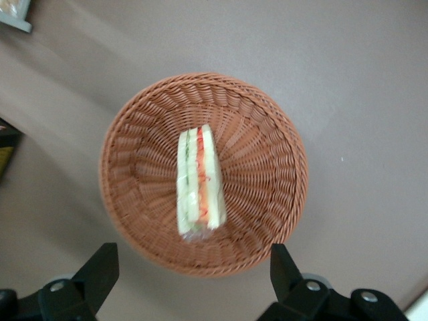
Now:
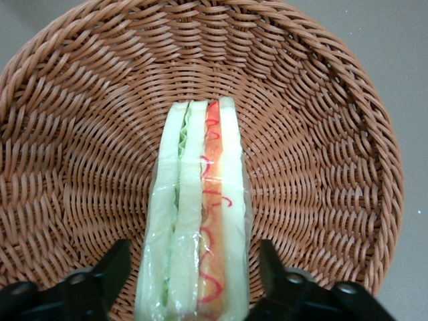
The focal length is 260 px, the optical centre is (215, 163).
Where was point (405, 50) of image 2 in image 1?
[310, 64]
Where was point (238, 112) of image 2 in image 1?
[214, 129]
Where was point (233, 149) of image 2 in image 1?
[209, 154]
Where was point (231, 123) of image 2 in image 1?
[208, 139]
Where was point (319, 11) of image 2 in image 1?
[251, 56]
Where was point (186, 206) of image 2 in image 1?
[191, 183]
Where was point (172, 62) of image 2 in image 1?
[176, 109]
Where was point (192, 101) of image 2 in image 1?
[189, 130]
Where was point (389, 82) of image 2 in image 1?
[304, 86]
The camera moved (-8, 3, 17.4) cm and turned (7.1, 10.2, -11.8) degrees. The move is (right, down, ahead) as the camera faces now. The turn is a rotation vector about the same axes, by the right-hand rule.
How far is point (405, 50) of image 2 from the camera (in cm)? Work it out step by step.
In image 1: (310, 64)
Lens distortion: small
Without the rotation = (310, 64) rotated by (-7.1, -10.2, 11.8) degrees = (272, 118)
Disparity in x = 272 - 405 = -133 px
Pixels from centre = 272 - 215 = 57 px
Depth = (focal length · move right - pixels from centre · move ahead) / disparity = (260 · (-8) - 57 · 17.4) / (-133) = (-2080 - 991.8) / (-133) = -3071.8 / (-133) = 23.1 cm
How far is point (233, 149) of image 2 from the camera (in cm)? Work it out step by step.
In image 1: (209, 154)
Lens distortion: small
Without the rotation = (209, 154) rotated by (-7.1, -10.2, 11.8) degrees = (161, 180)
Disparity in x = 161 - 233 = -72 px
Pixels from centre = 161 - 215 = -54 px
Depth = (focal length · move right - pixels from centre · move ahead) / disparity = (260 · (-8) - (-54) · 17.4) / (-72) = (-2080 - (-939.6)) / (-72) = -1140.4 / (-72) = 15.8 cm
